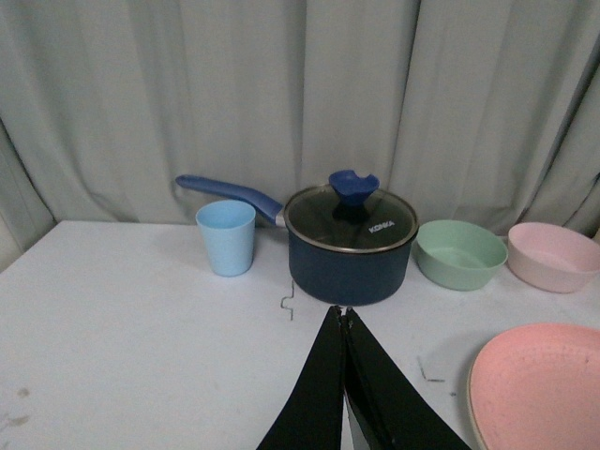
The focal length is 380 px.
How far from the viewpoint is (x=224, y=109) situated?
18.96 inches

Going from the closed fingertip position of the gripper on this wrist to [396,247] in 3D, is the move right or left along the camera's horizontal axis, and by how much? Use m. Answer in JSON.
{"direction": "right", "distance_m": 0.101}

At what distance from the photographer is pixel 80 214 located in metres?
0.609

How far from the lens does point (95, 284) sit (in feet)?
1.621

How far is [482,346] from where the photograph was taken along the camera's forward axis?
41.9 centimetres

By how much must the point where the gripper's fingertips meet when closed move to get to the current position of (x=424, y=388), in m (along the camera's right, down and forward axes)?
(0.115, 0.136, 0.269)

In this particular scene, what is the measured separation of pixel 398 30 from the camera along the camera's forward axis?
16.69 inches

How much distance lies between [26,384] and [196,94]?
1.212 ft

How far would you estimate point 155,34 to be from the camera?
1.443ft

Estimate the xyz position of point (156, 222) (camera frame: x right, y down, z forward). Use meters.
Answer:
(-0.235, -0.013, 0.610)

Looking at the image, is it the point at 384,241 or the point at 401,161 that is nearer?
the point at 384,241

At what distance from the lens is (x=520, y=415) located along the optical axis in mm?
335

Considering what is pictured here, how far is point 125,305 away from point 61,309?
77 mm

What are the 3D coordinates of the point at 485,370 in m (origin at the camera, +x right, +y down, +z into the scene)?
(0.180, 0.136, 0.361)

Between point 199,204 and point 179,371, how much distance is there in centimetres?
27.2

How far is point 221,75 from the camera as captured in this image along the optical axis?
1.499ft

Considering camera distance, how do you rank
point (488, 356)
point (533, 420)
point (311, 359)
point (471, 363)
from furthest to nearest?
1. point (471, 363)
2. point (488, 356)
3. point (533, 420)
4. point (311, 359)

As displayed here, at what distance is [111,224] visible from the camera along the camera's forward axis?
0.615 m

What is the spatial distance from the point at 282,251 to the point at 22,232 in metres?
0.390

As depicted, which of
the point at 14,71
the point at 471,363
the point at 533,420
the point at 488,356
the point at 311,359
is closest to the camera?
the point at 311,359

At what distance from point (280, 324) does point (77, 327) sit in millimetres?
238

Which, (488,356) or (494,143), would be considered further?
(494,143)

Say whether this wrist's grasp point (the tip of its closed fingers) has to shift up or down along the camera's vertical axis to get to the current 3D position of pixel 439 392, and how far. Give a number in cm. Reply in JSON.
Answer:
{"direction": "down", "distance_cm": 13.8}

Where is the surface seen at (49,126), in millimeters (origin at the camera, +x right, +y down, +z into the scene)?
(-339, -141, 500)

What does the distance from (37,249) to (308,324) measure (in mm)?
425

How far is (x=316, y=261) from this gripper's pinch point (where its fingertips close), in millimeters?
339

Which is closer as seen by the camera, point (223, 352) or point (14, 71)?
point (223, 352)
